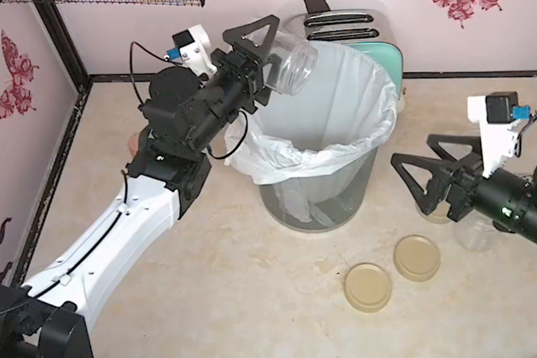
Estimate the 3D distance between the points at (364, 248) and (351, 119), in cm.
24.6
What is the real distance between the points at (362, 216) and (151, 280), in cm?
41.6
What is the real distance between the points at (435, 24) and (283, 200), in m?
0.581
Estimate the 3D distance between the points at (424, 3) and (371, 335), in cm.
71.7
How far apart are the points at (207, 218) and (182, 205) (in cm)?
40.5
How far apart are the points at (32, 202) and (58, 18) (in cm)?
40.4
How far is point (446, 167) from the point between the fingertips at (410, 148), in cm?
10.3
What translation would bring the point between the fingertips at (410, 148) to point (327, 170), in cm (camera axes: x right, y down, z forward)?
-10.0, 3.9, 11.8
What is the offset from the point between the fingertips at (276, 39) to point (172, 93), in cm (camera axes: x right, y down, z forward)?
-11.0, 8.8, -16.0
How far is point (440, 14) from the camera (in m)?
1.164
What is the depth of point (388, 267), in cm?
92.5
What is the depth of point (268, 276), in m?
0.922
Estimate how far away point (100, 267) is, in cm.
47.4
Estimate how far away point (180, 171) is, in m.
0.592
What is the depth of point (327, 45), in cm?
90.0
